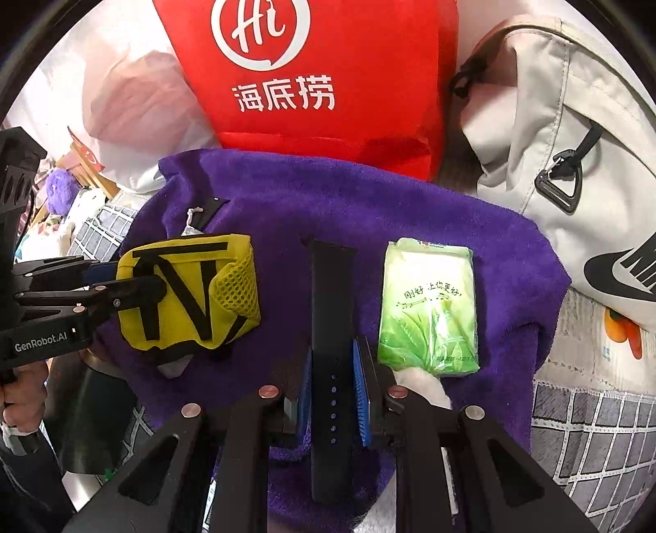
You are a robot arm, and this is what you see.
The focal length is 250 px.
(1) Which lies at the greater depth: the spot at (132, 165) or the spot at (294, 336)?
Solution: spot at (132, 165)
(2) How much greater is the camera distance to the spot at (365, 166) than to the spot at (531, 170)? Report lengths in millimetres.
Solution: 56
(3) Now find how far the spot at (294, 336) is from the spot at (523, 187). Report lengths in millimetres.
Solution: 177
